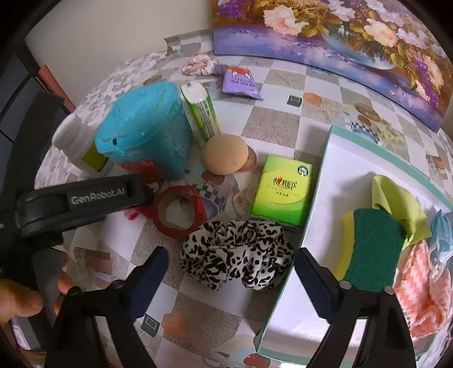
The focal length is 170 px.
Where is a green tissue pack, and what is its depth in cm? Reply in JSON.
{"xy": [283, 189], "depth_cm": 14.4}
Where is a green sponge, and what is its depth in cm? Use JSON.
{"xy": [373, 249], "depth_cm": 10.4}
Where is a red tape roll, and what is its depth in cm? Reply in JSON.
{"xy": [178, 212], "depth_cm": 17.7}
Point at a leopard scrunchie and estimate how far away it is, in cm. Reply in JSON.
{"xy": [235, 255], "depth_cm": 12.1}
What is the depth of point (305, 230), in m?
0.13
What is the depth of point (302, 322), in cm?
12.0
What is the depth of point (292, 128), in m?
0.19
